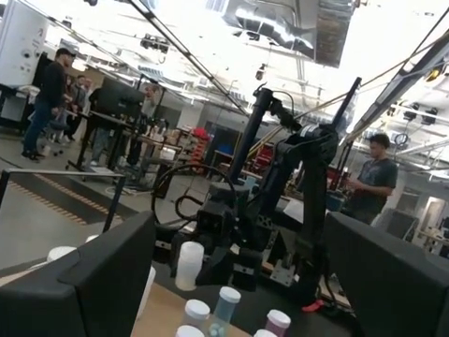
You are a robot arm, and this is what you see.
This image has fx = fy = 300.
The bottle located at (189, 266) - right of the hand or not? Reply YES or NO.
NO
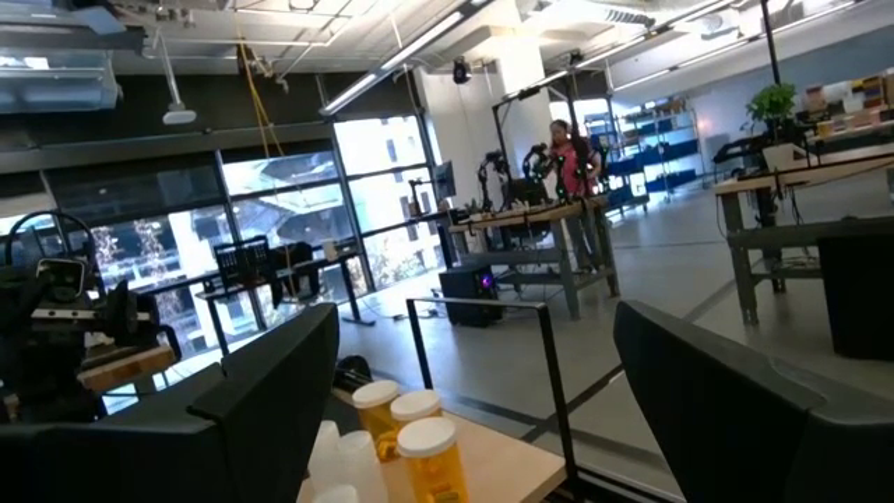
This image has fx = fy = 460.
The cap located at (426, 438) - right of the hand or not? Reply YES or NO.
NO
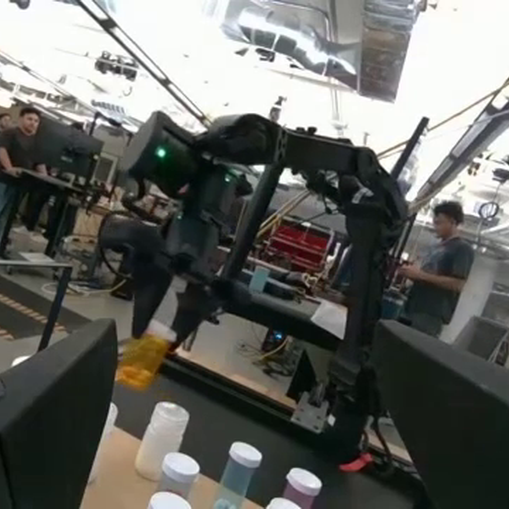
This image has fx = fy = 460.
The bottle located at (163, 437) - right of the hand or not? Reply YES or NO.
NO
